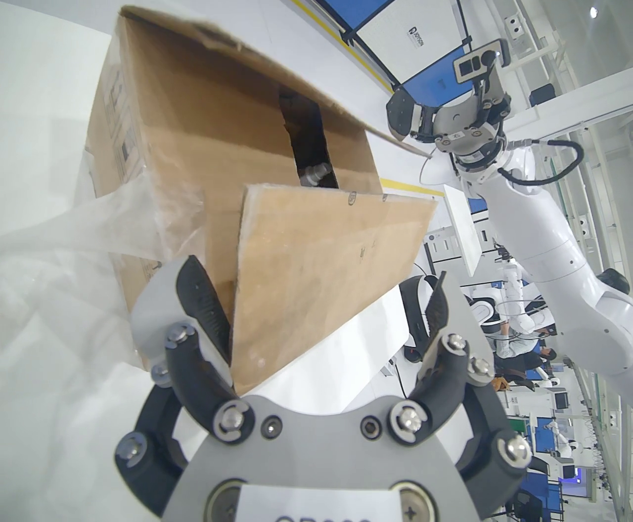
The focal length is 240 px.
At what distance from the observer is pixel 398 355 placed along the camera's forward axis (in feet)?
6.12

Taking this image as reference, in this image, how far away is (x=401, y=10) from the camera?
87.49 inches

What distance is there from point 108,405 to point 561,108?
662.6 cm

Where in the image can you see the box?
(197, 147)

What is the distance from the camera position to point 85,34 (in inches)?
9.08

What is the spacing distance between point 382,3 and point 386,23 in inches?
10.23

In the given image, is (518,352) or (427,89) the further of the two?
(427,89)

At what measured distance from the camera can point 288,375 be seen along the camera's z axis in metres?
0.36

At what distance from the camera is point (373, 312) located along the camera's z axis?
0.58 metres

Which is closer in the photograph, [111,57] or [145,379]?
[111,57]

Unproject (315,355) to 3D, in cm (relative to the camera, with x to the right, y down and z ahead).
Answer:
(-1.3, 16.5, 41.0)

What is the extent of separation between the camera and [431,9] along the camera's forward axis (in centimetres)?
226.2

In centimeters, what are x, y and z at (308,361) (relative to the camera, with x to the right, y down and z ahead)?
(-2.5, 17.0, 39.6)

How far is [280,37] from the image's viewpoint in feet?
5.12

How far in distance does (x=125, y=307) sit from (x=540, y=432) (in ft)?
21.36

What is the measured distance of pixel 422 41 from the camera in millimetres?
2667

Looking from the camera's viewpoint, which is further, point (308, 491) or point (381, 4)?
point (381, 4)

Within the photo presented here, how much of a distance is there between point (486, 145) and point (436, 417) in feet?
1.18
